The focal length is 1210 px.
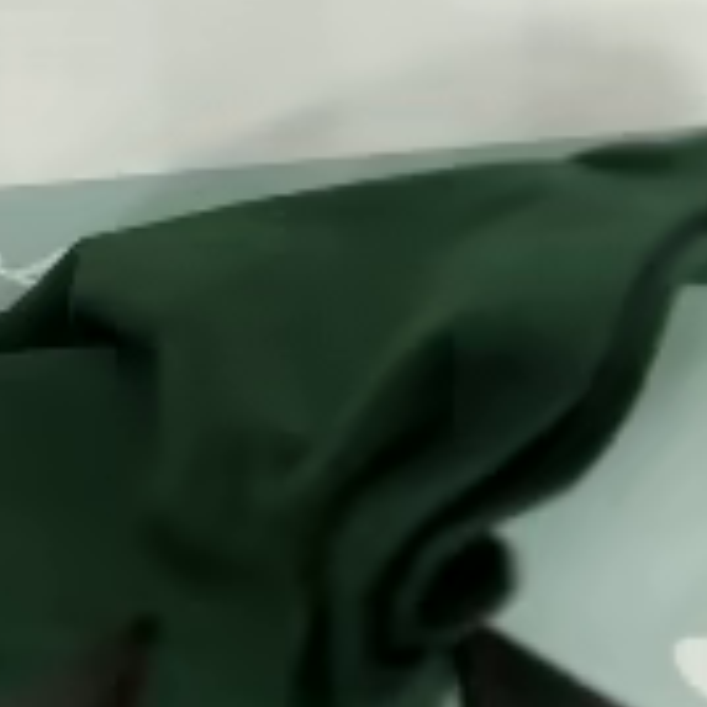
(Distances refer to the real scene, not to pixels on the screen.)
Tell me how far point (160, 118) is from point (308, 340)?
6.3 centimetres

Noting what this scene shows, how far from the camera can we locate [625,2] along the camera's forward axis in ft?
0.810

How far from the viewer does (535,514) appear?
268 millimetres

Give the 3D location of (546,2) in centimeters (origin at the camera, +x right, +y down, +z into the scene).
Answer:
(3.9, -7.1, 25.0)

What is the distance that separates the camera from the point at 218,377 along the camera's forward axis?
0.832 feet

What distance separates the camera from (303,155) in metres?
0.265

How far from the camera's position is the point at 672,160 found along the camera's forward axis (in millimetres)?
245

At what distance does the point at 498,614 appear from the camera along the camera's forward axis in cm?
27.3

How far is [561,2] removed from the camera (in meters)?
0.249

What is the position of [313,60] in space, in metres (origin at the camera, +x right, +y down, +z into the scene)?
(-0.009, -0.063, 0.262)

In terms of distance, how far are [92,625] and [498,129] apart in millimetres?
138

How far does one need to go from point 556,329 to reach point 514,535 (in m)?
0.057

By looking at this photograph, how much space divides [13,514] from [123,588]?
1.22 inches

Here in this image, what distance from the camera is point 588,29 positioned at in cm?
24.9

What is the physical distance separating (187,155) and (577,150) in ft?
0.279

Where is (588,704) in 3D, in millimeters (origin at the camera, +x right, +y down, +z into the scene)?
(30, 45, 156)

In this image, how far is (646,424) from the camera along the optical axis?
259 millimetres

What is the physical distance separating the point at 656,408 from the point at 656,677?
0.201ft
